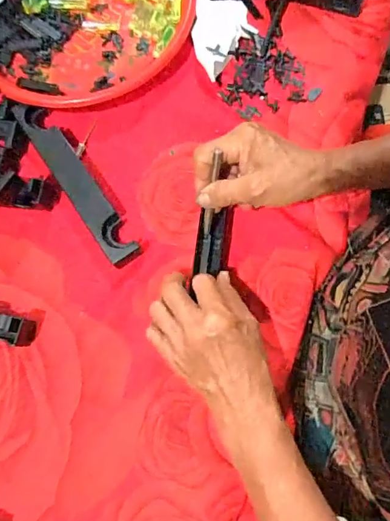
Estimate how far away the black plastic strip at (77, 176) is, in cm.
41.4
